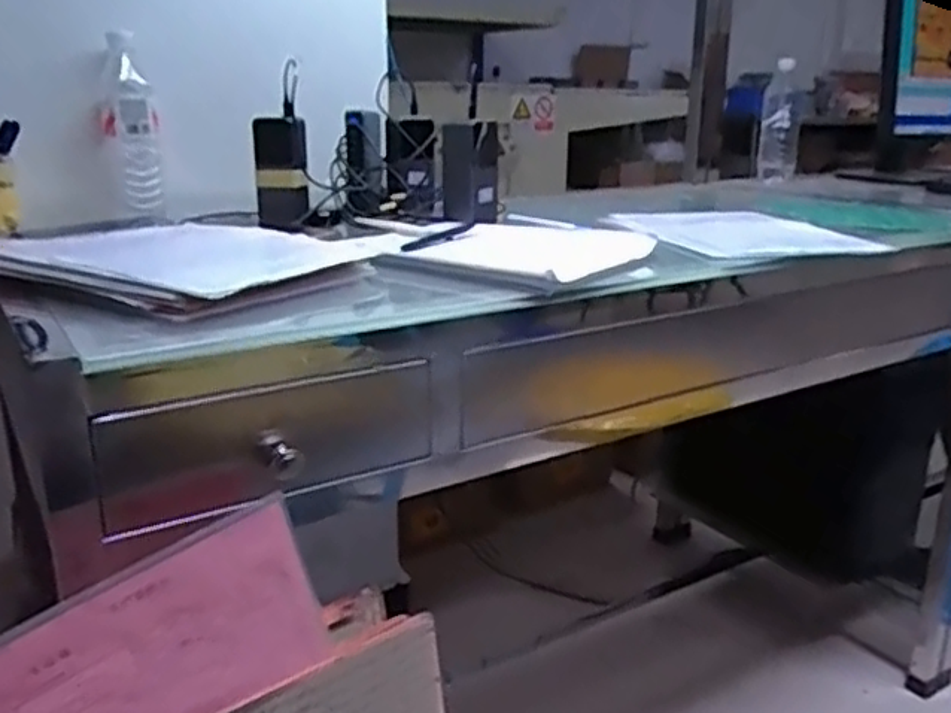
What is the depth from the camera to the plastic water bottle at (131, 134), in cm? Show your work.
Opposite edges: (110, 30), (148, 217)
True size across the line of sight ≈ 23.6 cm
Size in pixels = sqrt((148 - 110)^2 + (217 - 30)^2) = 191 px
Focal length ≈ 850 px
Depth = focal length * true size / size in pixels = 850 * 23.6 / 191 = 105.0 cm
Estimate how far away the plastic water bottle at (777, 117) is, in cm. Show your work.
Opposite edges: (787, 56), (775, 180)
True size across the line of sight ≈ 23.5 cm
Size in pixels = sqrt((787 - 775)^2 + (180 - 56)^2) = 125 px
Depth = focal length * true size / size in pixels = 850 * 23.5 / 125 = 159.8 cm
